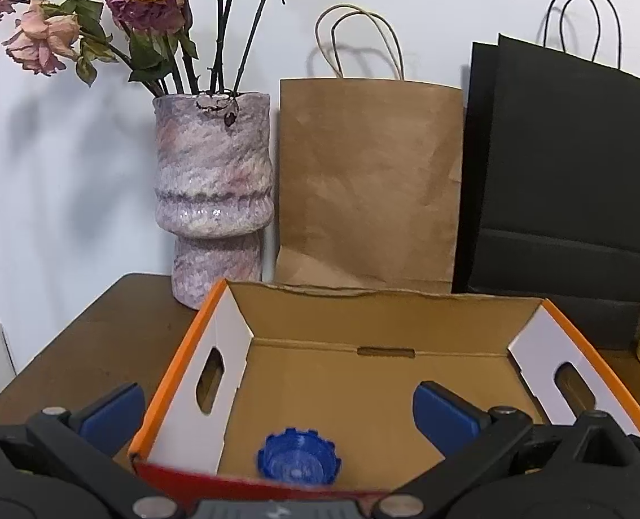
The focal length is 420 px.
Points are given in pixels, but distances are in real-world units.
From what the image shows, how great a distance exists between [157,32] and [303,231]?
0.27 meters

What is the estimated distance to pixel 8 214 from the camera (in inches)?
22.35

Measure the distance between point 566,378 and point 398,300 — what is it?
0.585 feet

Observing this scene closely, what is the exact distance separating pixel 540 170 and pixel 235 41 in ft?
1.25

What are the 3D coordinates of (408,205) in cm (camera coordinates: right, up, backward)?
(9.6, 5.9, -45.0)

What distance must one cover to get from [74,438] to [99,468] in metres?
0.01

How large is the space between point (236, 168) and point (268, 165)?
51mm

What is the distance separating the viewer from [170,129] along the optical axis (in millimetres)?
386

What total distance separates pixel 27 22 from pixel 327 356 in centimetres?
42.3

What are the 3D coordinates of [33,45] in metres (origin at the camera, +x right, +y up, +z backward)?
(-0.240, 0.191, -0.265)

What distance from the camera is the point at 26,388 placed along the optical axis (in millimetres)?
304

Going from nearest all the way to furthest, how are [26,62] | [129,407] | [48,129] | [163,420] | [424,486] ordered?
[424,486]
[129,407]
[163,420]
[26,62]
[48,129]

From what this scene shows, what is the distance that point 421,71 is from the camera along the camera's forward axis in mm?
464

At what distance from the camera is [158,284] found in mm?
525

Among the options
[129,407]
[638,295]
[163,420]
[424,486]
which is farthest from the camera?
[638,295]

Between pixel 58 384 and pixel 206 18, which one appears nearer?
pixel 58 384

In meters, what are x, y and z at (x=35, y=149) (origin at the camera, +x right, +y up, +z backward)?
(-0.431, 0.178, -0.526)

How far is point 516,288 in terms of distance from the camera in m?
0.43

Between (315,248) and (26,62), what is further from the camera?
(315,248)

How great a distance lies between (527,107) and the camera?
370 millimetres

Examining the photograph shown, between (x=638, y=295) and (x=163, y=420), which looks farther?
(x=638, y=295)

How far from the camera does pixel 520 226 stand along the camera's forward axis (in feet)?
1.34

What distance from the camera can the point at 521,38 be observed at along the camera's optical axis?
432 mm
